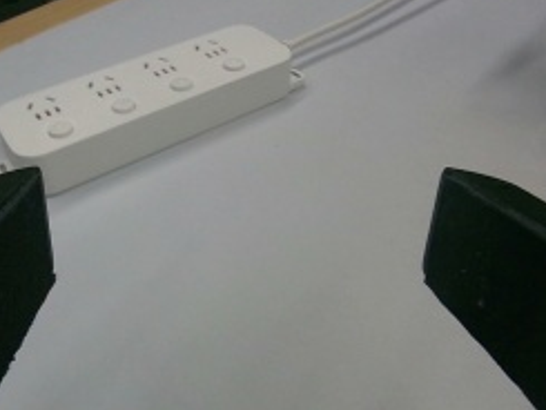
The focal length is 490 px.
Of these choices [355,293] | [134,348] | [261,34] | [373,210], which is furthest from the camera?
[261,34]

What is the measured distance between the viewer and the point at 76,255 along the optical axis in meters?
0.250

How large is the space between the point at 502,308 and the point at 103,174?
0.841 ft

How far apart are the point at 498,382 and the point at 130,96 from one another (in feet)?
0.819

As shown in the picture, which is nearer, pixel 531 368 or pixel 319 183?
pixel 531 368

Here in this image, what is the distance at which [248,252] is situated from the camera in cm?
25.8

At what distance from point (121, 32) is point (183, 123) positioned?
17.7cm

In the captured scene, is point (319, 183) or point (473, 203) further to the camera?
point (319, 183)

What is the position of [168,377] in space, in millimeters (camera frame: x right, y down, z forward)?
(-46, 75, 205)

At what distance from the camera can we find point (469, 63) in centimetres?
40.6

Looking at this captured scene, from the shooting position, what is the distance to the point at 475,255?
9.4 centimetres

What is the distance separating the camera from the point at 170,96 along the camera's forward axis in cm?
30.4

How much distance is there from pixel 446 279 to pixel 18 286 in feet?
0.270

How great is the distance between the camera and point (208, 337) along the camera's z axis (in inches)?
8.67

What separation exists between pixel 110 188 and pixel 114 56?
165mm

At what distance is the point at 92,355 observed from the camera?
0.210m

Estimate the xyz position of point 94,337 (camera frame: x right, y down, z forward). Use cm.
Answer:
(-8.3, 6.2, 21.6)

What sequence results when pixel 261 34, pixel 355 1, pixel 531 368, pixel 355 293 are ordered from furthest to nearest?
pixel 355 1, pixel 261 34, pixel 355 293, pixel 531 368

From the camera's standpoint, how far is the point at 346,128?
0.341m

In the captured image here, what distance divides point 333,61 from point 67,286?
277 mm

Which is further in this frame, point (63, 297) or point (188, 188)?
point (188, 188)

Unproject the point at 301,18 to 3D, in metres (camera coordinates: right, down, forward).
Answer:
(0.025, -0.171, 0.457)

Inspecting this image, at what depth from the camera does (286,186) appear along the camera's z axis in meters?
0.296
